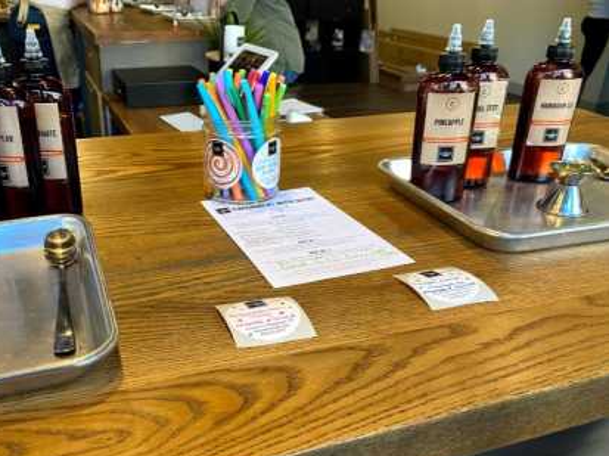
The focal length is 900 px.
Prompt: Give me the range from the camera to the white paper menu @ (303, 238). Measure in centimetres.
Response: About 112.5cm

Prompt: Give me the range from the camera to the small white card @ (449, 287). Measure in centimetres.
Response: About 100.4cm

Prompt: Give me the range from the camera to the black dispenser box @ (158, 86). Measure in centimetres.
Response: About 256.3cm

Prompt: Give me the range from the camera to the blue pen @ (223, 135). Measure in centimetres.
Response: About 117.4cm

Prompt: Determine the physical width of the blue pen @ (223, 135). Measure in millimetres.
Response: About 10mm

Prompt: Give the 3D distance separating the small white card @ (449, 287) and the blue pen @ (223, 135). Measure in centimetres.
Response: About 35.9cm

